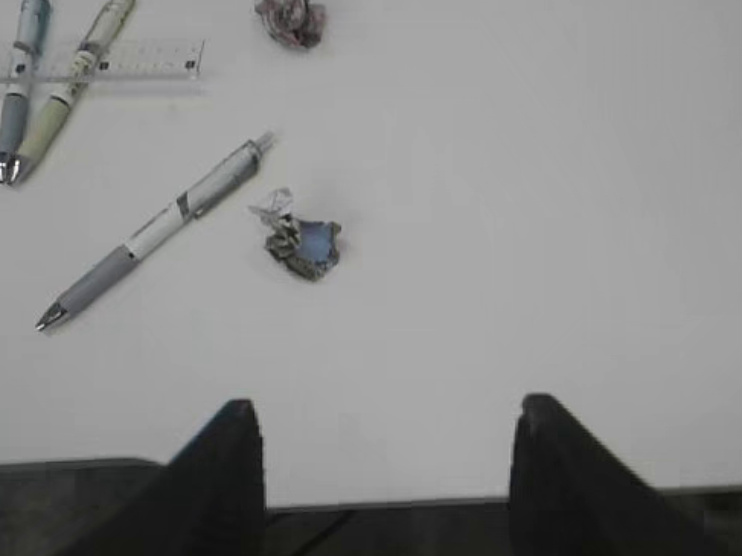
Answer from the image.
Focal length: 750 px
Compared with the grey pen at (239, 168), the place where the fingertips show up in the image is lower.
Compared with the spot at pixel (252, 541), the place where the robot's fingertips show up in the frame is higher.
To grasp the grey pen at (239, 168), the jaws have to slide left.
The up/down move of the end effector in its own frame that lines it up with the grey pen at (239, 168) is 0.042 m down.
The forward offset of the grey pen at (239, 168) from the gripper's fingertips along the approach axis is 0.272 m.
